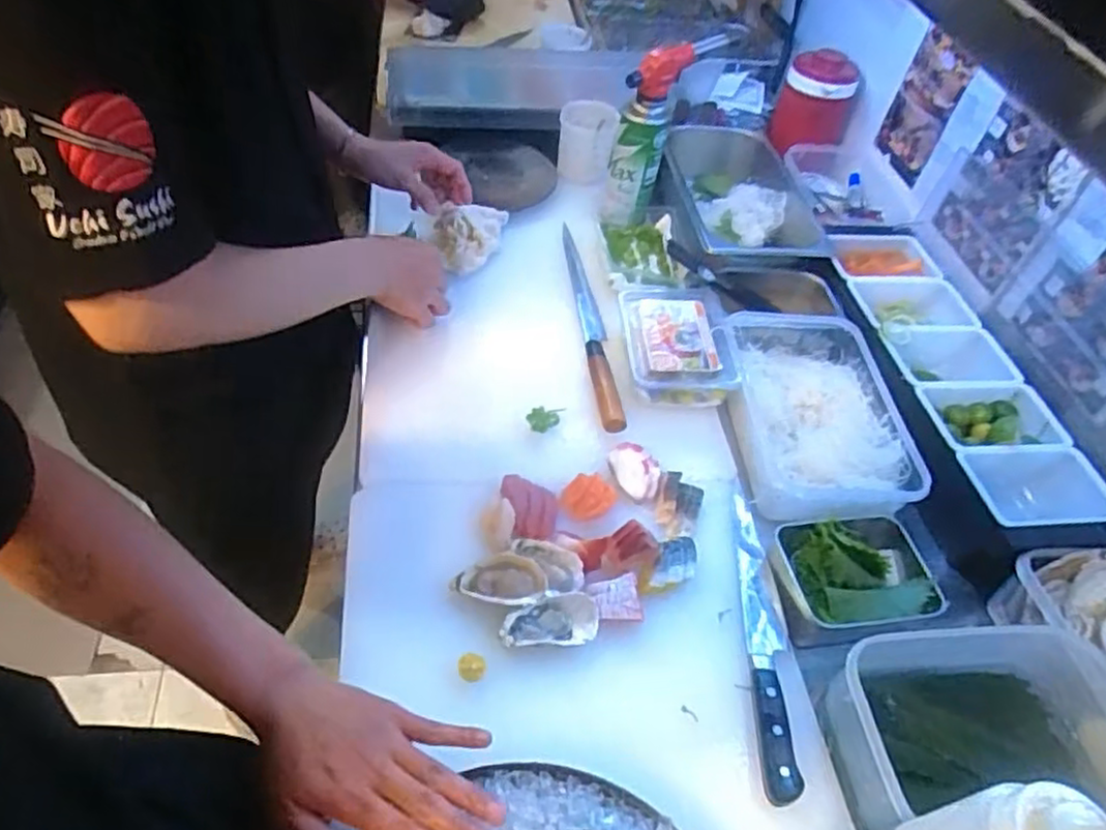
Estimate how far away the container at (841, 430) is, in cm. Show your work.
Edges: (828, 316), (828, 519)
Real span across the line of sight ≈ 22.3 cm
Span in the image = 519 − 316 = 203 px
Focal length ≈ 730 px
Distance from the camera = focal length × real span ÷ span in the image = 730 × 22.3 ÷ 203 = 80.2 cm
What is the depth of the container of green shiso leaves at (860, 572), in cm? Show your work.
Edges: (781, 579), (927, 566)
Real span across the line of sight ≈ 13.7 cm
Span in the image = √((927 − 781)² + (579 − 566)²) = 147 px
Distance from the camera = focal length × real span ÷ span in the image = 730 × 13.7 ÷ 147 = 68.0 cm
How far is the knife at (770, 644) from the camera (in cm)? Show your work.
Edges: (743, 497), (782, 808)
Real span across the line of sight ≈ 27.6 cm
Span in the image = √((782 − 743)² + (808 − 497)²) = 313 px
Distance from the camera = focal length × real span ÷ span in the image = 730 × 27.6 ÷ 313 = 64.4 cm
